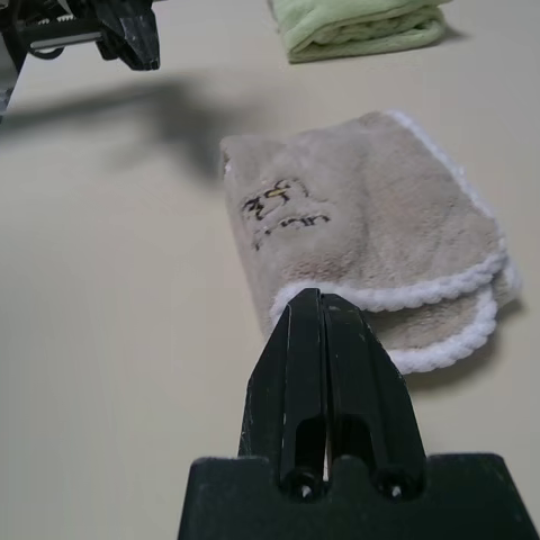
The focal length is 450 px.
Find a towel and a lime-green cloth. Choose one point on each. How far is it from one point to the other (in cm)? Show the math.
Towel: pixel (357, 210), depth ≈ 21.0 cm
Lime-green cloth: pixel (318, 28), depth ≈ 37.2 cm
Offset across the image ≈ 17.5 cm
Depth offset = 37.2 - 21.0 = 16.2 cm
Distance = sqrt(offset across the image^2 + depth offset^2) = sqrt(17.5^2 + 16.2^2) = 23.8 cm
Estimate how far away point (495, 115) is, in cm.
32.3
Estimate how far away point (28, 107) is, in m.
0.39
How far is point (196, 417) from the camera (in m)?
0.18
